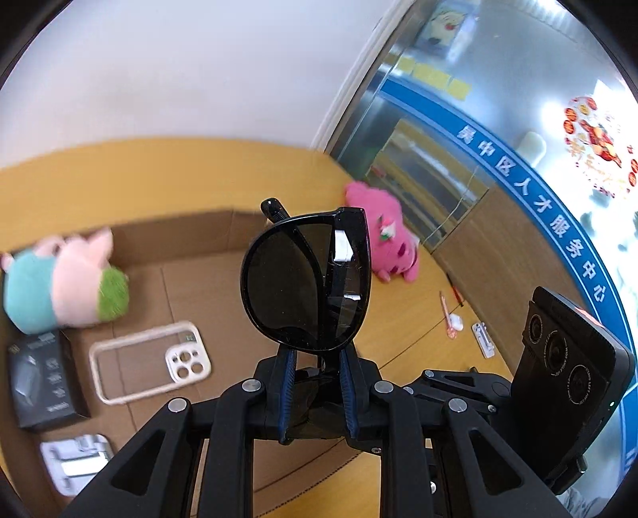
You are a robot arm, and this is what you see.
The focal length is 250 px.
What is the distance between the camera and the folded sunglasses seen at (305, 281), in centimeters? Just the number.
10.1

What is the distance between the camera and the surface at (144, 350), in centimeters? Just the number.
23.5

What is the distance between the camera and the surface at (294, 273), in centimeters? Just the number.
10.0

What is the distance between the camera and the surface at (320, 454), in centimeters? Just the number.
24.7

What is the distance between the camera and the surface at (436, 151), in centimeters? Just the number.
67.5

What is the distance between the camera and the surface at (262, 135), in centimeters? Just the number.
76.9

